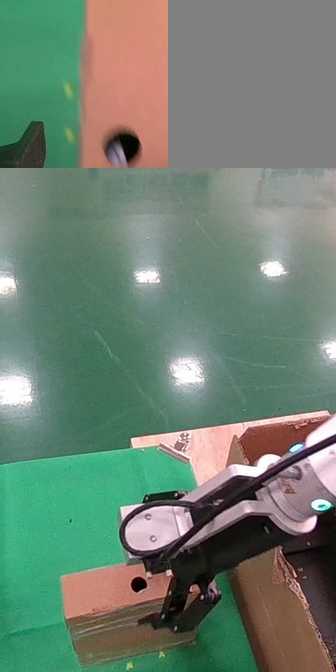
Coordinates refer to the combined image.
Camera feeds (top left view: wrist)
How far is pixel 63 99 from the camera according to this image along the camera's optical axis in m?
0.406

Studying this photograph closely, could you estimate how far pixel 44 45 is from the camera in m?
0.422

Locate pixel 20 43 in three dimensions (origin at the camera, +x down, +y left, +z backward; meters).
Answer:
(-0.052, 0.083, -0.423)

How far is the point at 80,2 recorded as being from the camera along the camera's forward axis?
436 mm

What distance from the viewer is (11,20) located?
43.0 cm

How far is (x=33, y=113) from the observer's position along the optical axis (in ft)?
1.324

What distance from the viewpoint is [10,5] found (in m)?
0.435

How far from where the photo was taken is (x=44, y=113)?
1.322 feet

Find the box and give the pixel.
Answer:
(129, 118)

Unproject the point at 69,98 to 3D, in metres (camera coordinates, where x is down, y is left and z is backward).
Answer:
(0.020, 0.017, -0.406)

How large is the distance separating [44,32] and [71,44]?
0.041 meters

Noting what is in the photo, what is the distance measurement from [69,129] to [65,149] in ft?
0.084

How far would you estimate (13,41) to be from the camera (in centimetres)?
42.4
